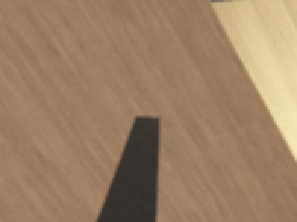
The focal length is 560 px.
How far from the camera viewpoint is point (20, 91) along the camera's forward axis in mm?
1015

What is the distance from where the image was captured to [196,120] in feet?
3.374

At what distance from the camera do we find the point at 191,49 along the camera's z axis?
37.89 inches

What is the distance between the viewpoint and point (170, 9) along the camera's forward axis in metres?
0.930

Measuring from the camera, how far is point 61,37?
962 millimetres

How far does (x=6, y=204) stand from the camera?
1134mm

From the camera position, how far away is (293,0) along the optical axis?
279mm

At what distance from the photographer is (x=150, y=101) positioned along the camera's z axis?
1.014m

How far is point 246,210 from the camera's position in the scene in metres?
1.120
